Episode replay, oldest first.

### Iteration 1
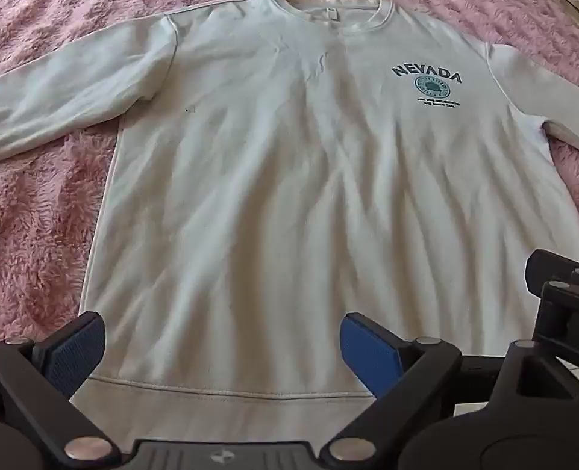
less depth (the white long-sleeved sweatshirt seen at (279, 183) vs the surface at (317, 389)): surface at (317, 389)
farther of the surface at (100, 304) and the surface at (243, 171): surface at (243, 171)
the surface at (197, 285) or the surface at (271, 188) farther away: surface at (271, 188)

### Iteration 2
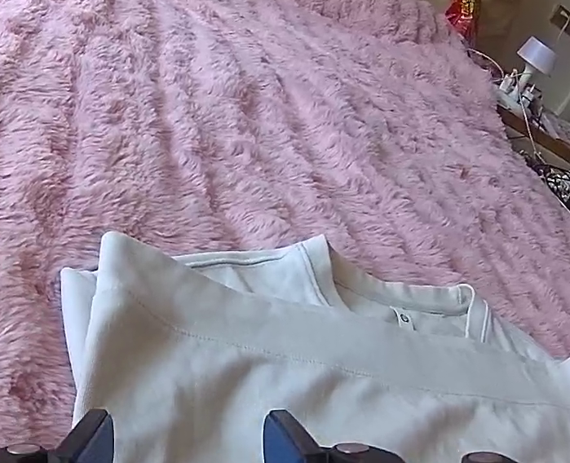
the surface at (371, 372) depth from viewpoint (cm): 39.2
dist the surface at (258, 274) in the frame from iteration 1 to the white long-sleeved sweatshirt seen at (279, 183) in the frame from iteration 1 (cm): 9.4

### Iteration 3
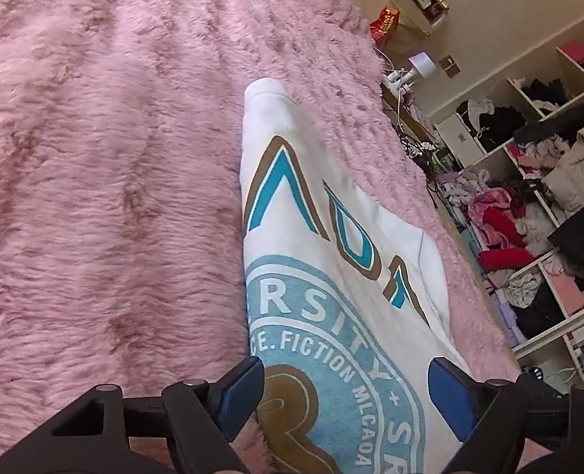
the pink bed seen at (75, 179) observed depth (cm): 16.0
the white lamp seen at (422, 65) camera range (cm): 133.2
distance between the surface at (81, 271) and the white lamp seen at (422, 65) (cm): 146.4
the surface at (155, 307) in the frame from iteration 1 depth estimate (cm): 31.7
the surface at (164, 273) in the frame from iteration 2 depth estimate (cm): 34.9
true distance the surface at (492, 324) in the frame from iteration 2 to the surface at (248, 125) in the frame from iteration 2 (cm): 32.0
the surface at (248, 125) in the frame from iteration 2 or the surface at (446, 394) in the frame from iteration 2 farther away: surface at (248, 125) in the frame from iteration 2
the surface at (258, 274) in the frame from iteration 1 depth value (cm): 34.7
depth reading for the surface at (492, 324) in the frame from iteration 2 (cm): 52.1
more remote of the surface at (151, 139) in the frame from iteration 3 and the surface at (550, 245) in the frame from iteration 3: surface at (550, 245) in the frame from iteration 3
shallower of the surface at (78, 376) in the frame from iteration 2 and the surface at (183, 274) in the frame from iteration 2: surface at (78, 376) in the frame from iteration 2
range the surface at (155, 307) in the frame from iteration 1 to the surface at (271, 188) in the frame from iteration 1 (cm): 14.8
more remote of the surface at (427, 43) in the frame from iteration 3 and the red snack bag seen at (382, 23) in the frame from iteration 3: surface at (427, 43) in the frame from iteration 3
